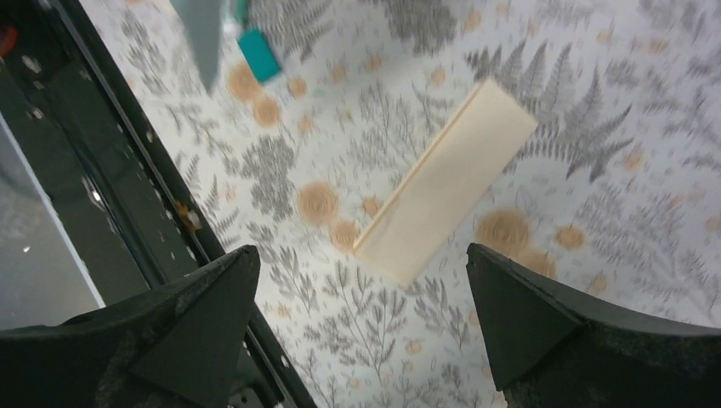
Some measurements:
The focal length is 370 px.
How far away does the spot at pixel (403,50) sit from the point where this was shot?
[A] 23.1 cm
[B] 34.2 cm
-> [B]
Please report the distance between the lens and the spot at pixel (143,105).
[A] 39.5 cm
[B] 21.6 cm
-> [A]
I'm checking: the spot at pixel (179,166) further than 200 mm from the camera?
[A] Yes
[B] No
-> [A]
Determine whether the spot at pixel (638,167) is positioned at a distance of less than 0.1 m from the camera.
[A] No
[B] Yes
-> [A]
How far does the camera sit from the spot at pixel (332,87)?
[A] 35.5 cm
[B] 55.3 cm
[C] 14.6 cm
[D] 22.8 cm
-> [A]
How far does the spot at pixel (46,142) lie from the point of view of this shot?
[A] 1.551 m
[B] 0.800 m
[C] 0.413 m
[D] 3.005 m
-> [C]
